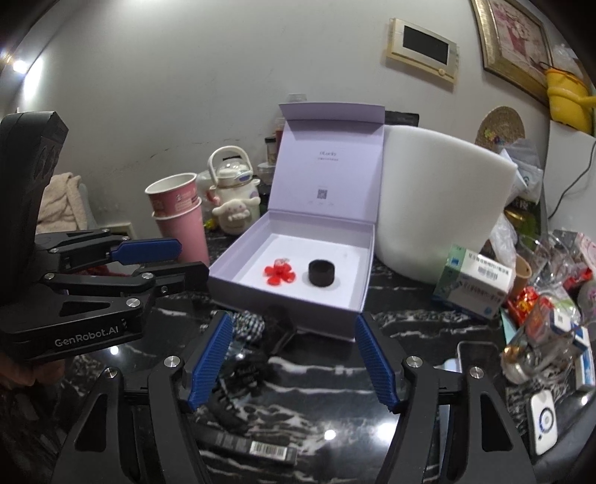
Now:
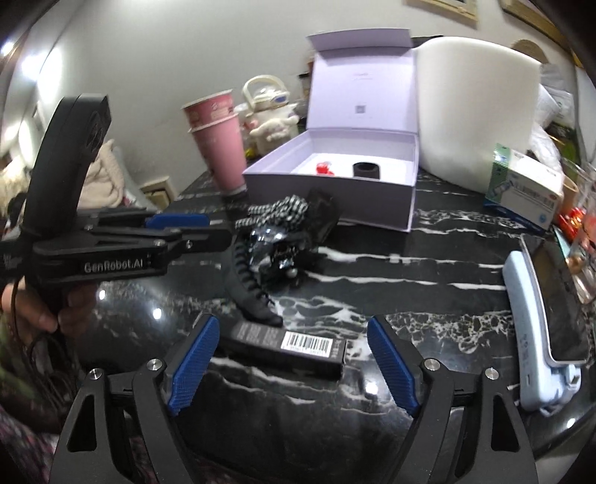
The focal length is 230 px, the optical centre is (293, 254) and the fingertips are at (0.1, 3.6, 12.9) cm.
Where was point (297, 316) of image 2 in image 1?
[258, 421]
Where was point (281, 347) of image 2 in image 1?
[249, 452]
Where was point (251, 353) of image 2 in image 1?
[226, 450]
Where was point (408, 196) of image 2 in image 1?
[356, 318]
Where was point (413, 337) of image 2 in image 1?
[350, 437]
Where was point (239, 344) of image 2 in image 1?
[217, 447]
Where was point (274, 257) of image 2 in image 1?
[237, 373]
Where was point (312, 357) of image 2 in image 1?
[272, 459]
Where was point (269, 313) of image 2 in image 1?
[236, 418]
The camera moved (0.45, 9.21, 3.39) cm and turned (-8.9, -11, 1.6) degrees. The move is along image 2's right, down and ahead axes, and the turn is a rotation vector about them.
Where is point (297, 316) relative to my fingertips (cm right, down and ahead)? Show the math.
In image 1: (258, 421)
Lens distortion: too large to triangulate
Depth by eye ≈ 18.8 cm
Right of the camera = (x - centre x) × depth / focal length = (297 - 293) × 18.8 / 230 = 0.3 cm
Down from the camera = (y - centre y) × depth / focal length = (316 - 254) × 18.8 / 230 = 5.1 cm
Offset = (right, down, depth) - fingertips = (0.3, 5.1, 18.8) - (0.1, 3.6, 12.9) = (0.2, 1.5, 5.9) cm
If I closed now, would that point be between the fingertips? no
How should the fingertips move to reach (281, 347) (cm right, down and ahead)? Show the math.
In image 1: (249, 452)
Lens distortion: too large to triangulate
Depth by eye ≈ 14.2 cm
Right of the camera ≈ -0.8 cm
Down from the camera ≈ 6.2 cm
Offset = (right, down, depth) - fingertips = (-0.8, 6.2, 14.2) - (0.1, 3.6, 12.9) = (-0.9, 2.6, 1.3) cm
If I closed now, would that point be between the fingertips? no
